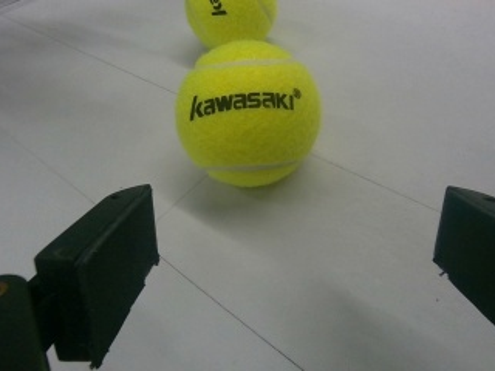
* **the tennis ball at pixel [246, 102] depth estimate:** 5.1 inches.
* **width of the tennis ball at pixel [246, 102] in scene:** 2.4 inches.
